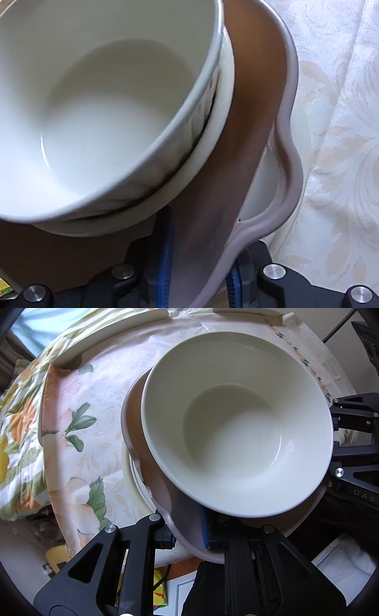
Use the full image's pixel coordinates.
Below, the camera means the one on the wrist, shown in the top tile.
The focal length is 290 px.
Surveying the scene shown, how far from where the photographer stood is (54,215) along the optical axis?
0.07m

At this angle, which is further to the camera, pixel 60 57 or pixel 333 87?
pixel 333 87

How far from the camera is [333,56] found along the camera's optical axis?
0.572 feet

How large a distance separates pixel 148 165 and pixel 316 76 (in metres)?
0.15

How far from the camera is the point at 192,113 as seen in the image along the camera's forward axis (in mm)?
75

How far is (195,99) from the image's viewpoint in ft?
0.24

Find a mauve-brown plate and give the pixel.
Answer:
(259, 85)

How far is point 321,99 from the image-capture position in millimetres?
169

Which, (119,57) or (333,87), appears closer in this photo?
(119,57)

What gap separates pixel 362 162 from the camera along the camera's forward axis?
6.10 inches

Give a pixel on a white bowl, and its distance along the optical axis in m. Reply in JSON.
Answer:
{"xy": [90, 104], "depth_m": 0.134}

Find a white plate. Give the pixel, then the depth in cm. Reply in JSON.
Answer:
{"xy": [268, 193], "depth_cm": 9.1}

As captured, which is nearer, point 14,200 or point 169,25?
point 14,200

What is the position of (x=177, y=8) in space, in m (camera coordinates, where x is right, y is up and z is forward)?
(-0.005, 0.061, 0.111)

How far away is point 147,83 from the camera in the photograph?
12.8cm

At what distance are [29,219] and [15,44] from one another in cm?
9.8

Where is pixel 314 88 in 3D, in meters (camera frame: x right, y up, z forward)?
(0.081, 0.042, 0.171)

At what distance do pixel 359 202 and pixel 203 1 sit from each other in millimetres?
140

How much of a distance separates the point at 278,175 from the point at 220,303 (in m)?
0.10

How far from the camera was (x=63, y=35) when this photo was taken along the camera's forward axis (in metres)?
0.13
